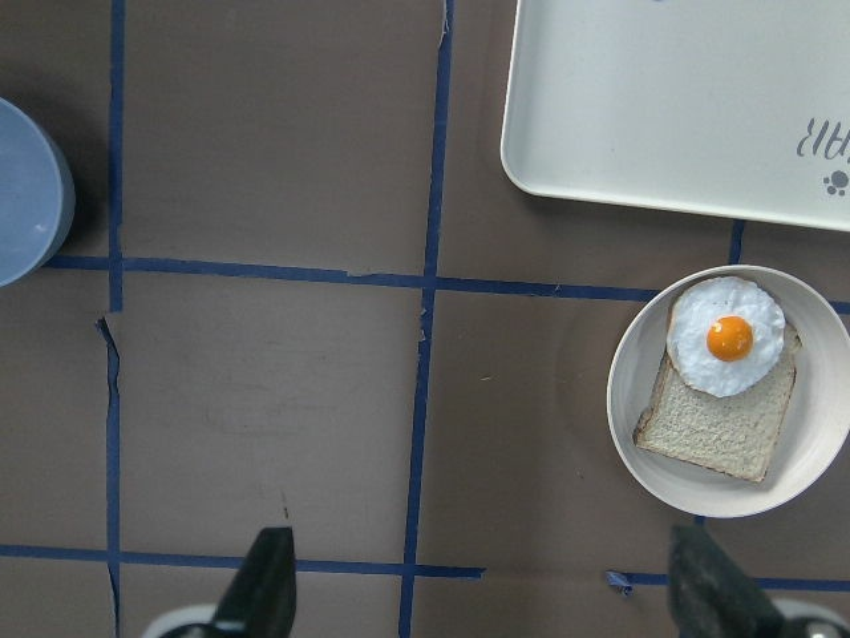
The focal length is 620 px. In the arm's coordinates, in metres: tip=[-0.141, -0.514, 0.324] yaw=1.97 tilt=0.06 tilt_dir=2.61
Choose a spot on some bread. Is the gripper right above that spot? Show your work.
Bread: at (727, 435)
Going straight down, the gripper lands at: (428, 362)
Error right in the picture ≈ 0.233 m
Error up in the picture ≈ -0.062 m
Picture right, in the arm's axes = (cos(yaw), sin(yaw)) = (cos(1.97), sin(1.97)) = (-0.389, 0.921)
Picture up, in the arm's axes = (-sin(yaw), cos(yaw)) = (-0.921, -0.389)
Move = error right · picture right + error up · picture up = 0.233 · (-0.389, 0.921) + (-0.062) · (-0.921, -0.389) = (-0.034, 0.239) m
New position = tip + move = (-0.141, -0.514) + (-0.034, 0.239) = (-0.175, -0.275) m
Distance to move = √((-0.034)² + 0.239²) = 0.241 m
Lined up (within 0.02 m)? 0.241 ≥ 0.02, so no
